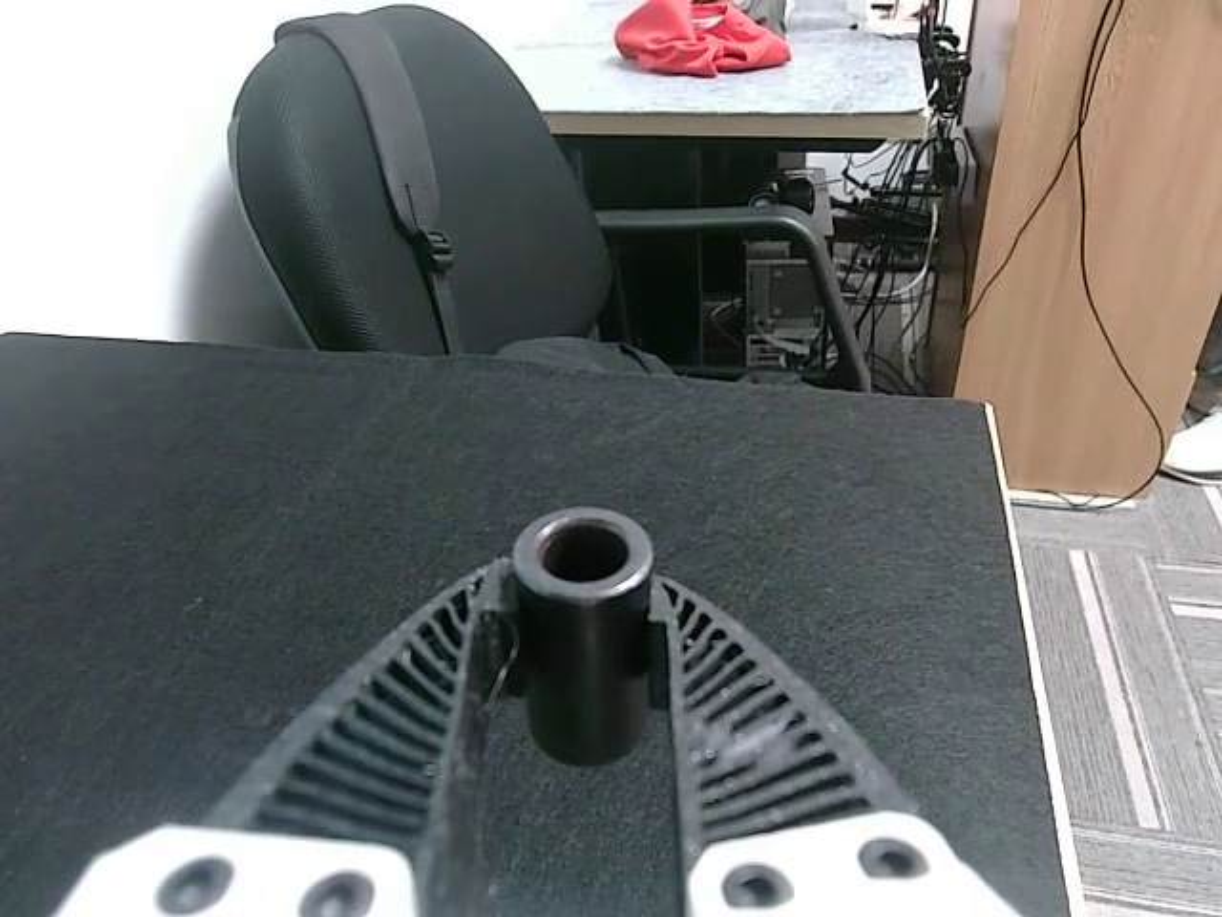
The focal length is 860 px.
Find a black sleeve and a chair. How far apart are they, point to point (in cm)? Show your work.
Black sleeve: pixel (583, 640), depth ≈ 11.9 cm
Chair: pixel (413, 184), depth ≈ 77.2 cm
Difference across the image ≈ 30.6 cm
Depth difference = 77.2 - 11.9 = 65.3 cm
Straight-line distance = sqrt(difference across the image^2 + depth difference^2) = sqrt(30.6^2 + 65.3^2) = 72.1 cm
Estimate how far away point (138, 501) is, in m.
0.416
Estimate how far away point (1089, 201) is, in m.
1.113
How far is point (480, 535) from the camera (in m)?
0.381
